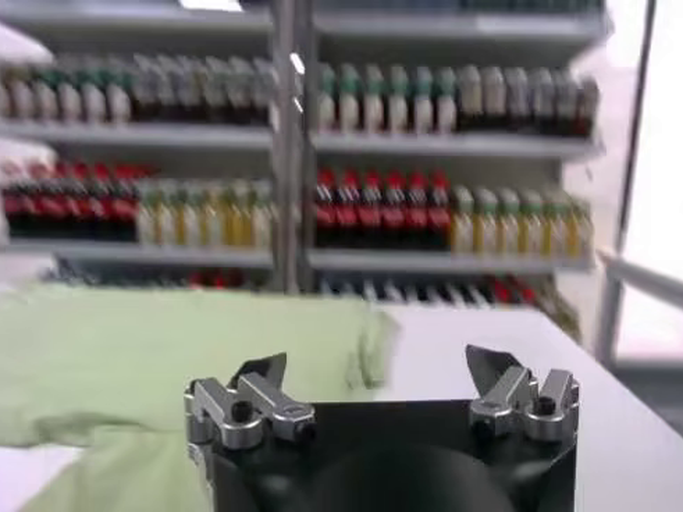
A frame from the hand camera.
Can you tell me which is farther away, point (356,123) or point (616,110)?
point (616,110)
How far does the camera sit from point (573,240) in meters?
1.198
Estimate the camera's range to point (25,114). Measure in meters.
1.251
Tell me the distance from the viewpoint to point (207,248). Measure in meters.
1.122
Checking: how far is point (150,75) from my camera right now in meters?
1.225
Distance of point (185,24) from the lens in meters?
1.146
